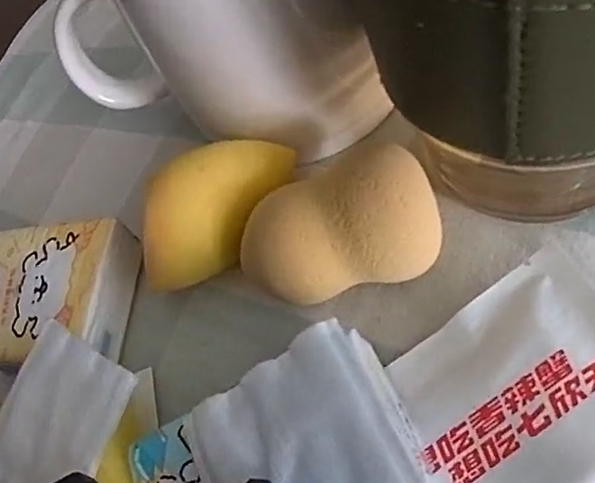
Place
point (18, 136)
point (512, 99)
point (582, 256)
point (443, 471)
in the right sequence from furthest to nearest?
1. point (18, 136)
2. point (582, 256)
3. point (443, 471)
4. point (512, 99)

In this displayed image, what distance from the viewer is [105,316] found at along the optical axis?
0.177 meters

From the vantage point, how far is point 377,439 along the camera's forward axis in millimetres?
108

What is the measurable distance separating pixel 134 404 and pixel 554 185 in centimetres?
14.5

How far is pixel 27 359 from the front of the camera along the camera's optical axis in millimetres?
157

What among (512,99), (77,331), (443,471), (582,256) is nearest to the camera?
(512,99)

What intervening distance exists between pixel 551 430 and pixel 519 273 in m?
0.047

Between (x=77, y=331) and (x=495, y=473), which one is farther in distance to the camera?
(x=77, y=331)

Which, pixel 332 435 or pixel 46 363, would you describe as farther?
pixel 46 363

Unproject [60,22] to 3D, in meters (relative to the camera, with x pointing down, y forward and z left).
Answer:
(-0.077, 0.171, 0.087)

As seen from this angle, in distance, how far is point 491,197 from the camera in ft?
0.495

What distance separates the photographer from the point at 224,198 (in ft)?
0.532

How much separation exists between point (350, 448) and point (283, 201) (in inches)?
2.69

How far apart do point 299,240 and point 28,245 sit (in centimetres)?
11.7

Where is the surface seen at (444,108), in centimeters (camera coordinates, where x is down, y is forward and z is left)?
(-3.0, 11.7, -3.1)

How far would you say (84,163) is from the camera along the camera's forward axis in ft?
0.813

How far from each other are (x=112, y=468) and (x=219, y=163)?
0.091 m

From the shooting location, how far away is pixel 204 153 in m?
0.170

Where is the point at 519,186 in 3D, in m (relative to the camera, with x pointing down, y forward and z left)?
(-0.016, 0.137, -0.058)

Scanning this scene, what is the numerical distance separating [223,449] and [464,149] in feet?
0.302

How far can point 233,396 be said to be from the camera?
13.3 cm

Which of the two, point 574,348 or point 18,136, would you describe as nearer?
point 574,348

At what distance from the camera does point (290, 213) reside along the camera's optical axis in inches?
5.78
